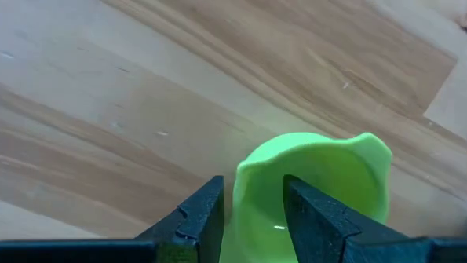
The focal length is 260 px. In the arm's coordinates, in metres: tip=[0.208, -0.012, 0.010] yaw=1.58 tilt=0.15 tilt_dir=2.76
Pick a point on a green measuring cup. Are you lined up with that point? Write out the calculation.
Green measuring cup: pixel (341, 165)
Spot straight below the gripper: (254, 179)
Offset right in the picture ~ 0.038 m
Offset up in the picture ~ 0.007 m
Picture right, in the arm's axes = (cos(yaw), sin(yaw)) = (cos(1.58), sin(1.58)) = (-0.009, 1.000)
Picture up, in the arm's axes = (-sin(yaw), cos(yaw)) = (-1.000, -0.009)
Move = offset right * picture right + offset up * picture up = 0.038 * (-0.009, 1.000) + 0.007 * (-1.000, -0.009) = (-0.007, 0.038) m
New position = tip + move = (0.208, -0.012) + (-0.007, 0.038) = (0.201, 0.026) m
Distance to move = sqrt((-0.007)**2 + 0.038**2) = 0.039 m
Lined up (within 0.02 m)? 0.039 >= 0.02, so no
